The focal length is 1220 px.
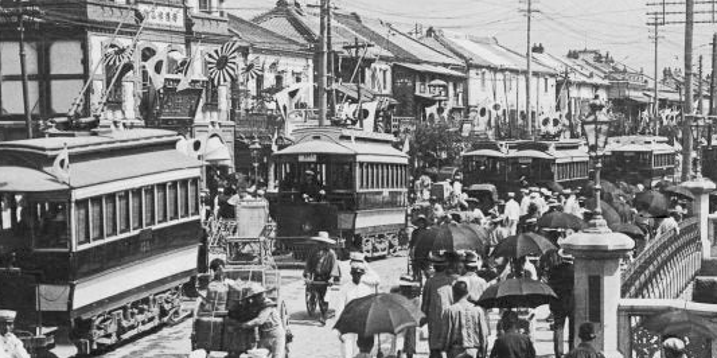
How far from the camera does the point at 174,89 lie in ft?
140

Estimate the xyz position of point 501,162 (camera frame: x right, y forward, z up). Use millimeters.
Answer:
(5288, 45134, 624)

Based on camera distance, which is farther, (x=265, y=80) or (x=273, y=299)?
(x=265, y=80)

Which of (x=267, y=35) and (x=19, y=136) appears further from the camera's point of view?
(x=267, y=35)

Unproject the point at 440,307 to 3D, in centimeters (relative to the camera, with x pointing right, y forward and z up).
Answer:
(99, 1463, -154)

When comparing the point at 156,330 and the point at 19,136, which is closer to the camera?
the point at 156,330

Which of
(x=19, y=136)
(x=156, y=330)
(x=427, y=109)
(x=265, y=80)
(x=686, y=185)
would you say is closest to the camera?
(x=156, y=330)

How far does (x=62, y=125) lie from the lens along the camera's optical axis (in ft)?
67.7

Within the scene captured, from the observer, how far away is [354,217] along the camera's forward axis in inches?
1191

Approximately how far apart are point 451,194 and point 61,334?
2196cm

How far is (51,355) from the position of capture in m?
17.5

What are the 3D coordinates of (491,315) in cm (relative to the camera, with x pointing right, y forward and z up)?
(243, 2218, -249)

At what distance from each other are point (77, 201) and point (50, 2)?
2580cm

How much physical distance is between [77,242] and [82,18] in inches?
1017

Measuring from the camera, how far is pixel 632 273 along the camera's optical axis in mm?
17134

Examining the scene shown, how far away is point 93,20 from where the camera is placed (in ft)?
138

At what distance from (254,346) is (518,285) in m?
3.40

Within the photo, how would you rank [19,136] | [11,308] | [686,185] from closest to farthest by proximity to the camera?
[11,308] < [686,185] < [19,136]

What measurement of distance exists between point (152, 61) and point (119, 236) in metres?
24.5

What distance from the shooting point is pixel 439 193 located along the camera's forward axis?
1639 inches

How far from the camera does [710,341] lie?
1349 centimetres

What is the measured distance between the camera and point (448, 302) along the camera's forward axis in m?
14.6

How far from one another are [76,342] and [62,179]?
249 cm
